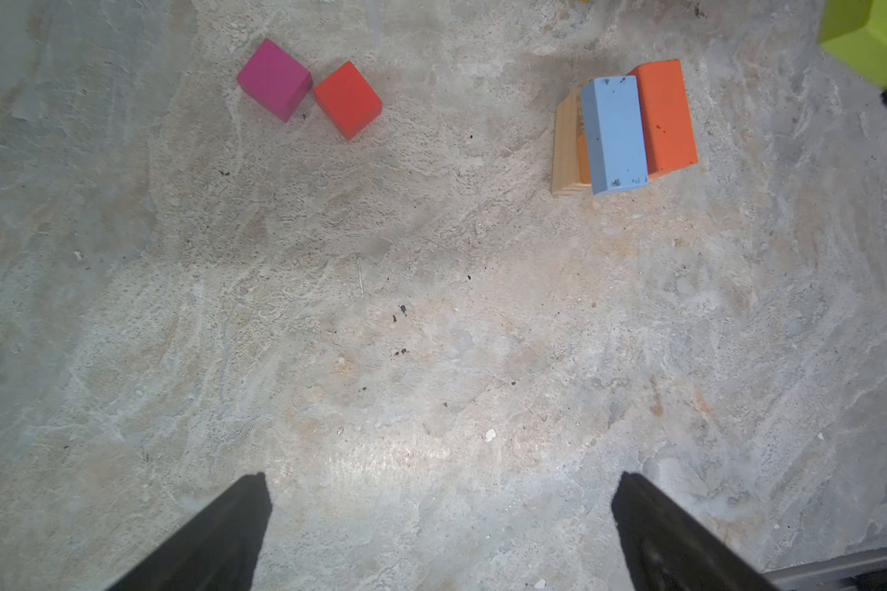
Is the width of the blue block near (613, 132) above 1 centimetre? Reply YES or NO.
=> YES
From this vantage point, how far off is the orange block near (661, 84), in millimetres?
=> The depth is 223 millimetres.
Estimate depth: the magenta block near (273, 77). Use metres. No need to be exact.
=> Maybe 0.22 metres.
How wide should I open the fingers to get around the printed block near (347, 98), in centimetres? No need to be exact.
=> roughly 3 centimetres
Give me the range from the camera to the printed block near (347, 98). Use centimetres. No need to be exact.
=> Roughly 23 centimetres.
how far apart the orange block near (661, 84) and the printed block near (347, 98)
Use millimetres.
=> About 190 millimetres, straight-line.
